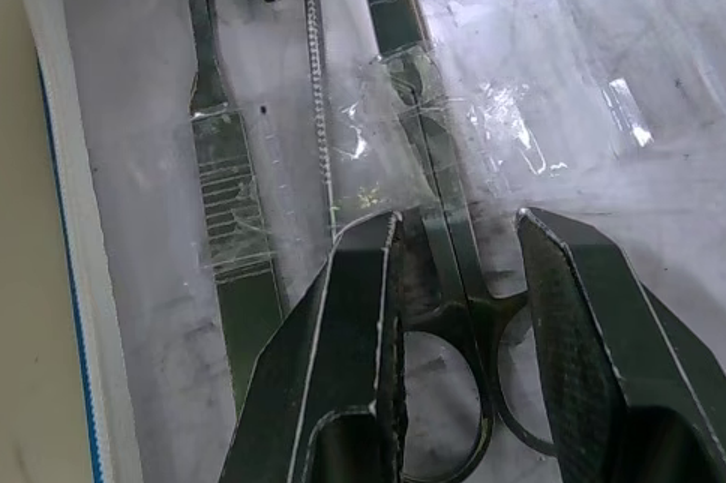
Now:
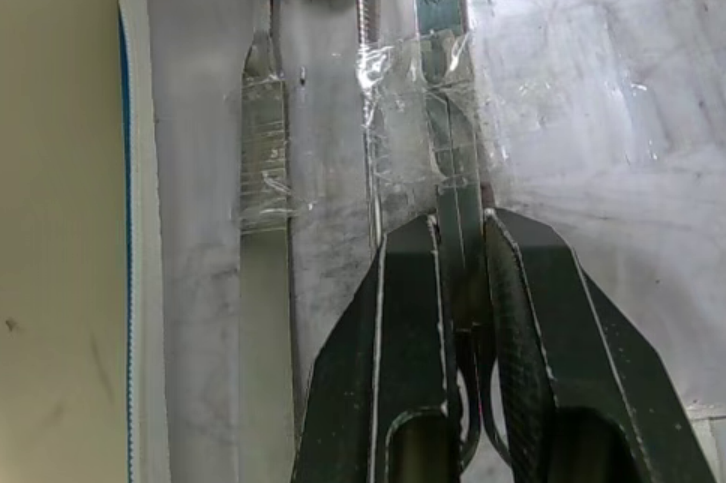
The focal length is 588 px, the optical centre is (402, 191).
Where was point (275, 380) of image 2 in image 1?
hidden
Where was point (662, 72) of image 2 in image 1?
[634, 57]
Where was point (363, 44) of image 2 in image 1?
[319, 59]
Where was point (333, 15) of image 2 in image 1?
[281, 32]
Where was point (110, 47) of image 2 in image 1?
[27, 97]
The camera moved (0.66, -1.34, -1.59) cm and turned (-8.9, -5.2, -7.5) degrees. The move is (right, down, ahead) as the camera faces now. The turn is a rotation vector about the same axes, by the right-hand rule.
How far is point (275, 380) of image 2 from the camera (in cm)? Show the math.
Same point in image 1: hidden, so can't triangulate
Depth ≈ 12.0 cm
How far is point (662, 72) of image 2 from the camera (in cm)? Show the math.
Same point in image 1: (634, 57)
Lens distortion: small
Corrected for the turn = (634, 57) rotated by (8.9, 5.2, 7.5) degrees = (734, -13)
Parallax in y = -13 - 72 = -85 px
Pixels from centre = -13 - 191 = -204 px
Depth = (focal length × move down - pixels from centre × move ahead) / parallax = (588 × (-1.34) - (-204) × (-1.59)) / (-85) = (-787.92 - 324.36) / (-85) = -1112.28 / (-85) = 13.1 cm
